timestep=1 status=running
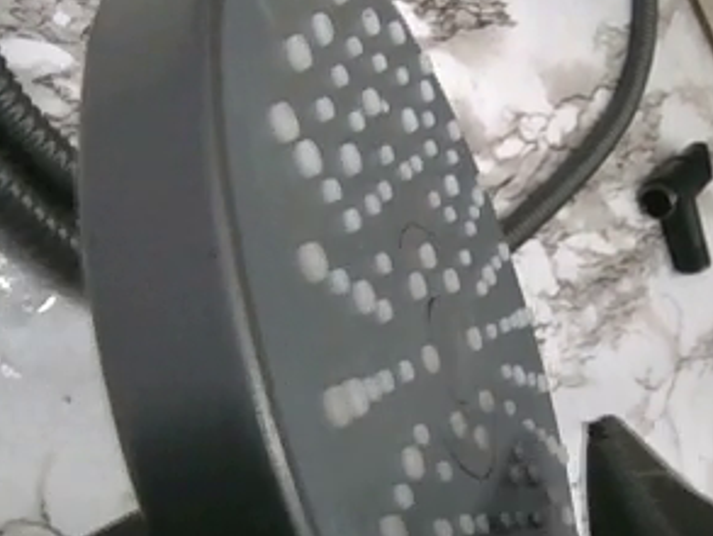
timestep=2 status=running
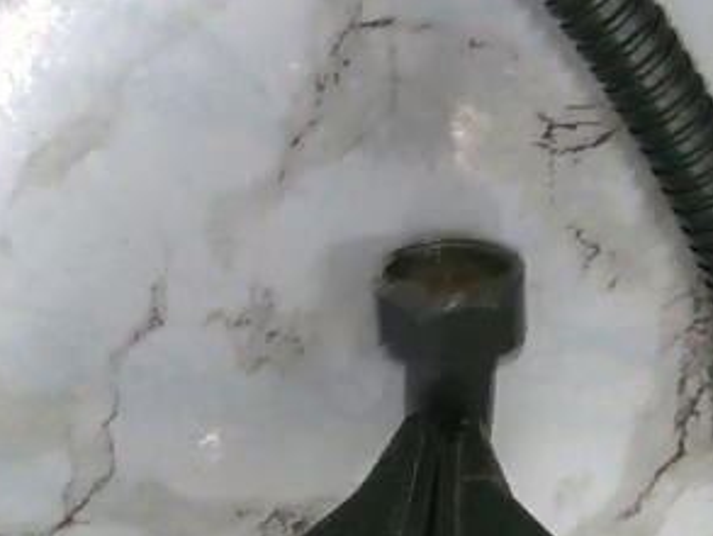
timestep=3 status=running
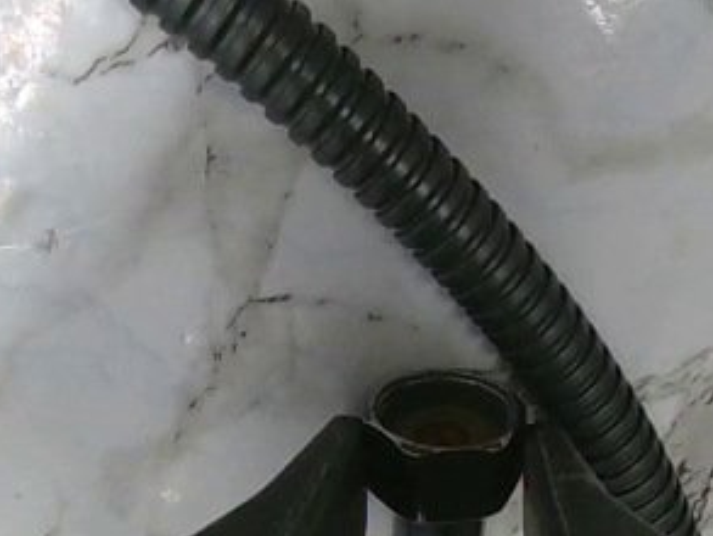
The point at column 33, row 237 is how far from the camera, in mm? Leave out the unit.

138

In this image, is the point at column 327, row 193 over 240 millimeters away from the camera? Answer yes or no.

no

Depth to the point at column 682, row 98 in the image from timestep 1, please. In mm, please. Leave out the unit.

565

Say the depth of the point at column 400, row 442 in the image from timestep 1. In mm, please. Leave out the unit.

93

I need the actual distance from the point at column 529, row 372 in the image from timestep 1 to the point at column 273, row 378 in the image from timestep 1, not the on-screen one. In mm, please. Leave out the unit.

75

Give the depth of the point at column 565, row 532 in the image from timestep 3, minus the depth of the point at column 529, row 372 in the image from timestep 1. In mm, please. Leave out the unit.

-47

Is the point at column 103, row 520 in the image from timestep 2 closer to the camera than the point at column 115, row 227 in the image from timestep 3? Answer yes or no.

no

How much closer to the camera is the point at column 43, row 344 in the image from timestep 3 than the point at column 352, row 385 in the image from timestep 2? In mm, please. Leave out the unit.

23

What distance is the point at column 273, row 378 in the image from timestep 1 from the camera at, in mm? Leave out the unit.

74

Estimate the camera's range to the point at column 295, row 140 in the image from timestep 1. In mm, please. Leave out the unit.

89

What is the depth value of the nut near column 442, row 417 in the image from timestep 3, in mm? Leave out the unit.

144

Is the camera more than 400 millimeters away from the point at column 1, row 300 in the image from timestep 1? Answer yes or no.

no

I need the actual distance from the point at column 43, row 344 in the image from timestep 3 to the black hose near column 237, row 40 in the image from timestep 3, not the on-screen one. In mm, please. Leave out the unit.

55

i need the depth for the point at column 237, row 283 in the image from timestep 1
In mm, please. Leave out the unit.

74

